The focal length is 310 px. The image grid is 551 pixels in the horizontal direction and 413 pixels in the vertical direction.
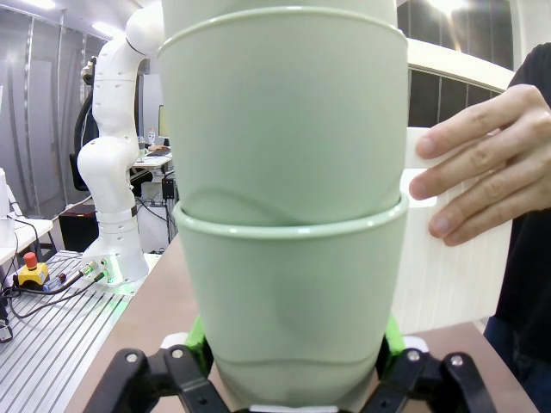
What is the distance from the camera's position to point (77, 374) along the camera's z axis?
465 mm

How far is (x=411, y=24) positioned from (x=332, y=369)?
617.1 centimetres

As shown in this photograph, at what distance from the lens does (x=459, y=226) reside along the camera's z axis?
0.171 meters

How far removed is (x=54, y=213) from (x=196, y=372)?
14.409ft

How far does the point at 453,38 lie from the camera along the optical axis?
4412 millimetres

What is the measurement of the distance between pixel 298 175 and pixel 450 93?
21.067 feet

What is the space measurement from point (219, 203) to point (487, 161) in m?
0.157

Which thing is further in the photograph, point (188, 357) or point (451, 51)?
point (451, 51)

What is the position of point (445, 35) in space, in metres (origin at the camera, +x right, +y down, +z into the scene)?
(3.170, -3.388, 4.426)

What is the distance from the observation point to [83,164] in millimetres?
630

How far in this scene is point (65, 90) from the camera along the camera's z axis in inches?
126.23

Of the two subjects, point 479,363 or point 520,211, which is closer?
point 520,211

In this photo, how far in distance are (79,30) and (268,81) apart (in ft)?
15.792

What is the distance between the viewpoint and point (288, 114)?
0.213 ft

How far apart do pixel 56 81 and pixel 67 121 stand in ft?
2.048

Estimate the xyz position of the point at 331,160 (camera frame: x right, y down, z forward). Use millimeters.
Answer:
(13, -13, 69)

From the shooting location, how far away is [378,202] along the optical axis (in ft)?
0.256

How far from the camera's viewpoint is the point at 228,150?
7.0cm

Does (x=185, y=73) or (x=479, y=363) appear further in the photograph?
(x=479, y=363)

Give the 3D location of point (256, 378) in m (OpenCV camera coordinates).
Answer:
(-0.006, 0.054, 0.095)

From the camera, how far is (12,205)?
834mm

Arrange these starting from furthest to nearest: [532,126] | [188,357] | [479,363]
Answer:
[479,363]
[532,126]
[188,357]

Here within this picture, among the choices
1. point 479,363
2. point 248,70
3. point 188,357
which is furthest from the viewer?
point 479,363
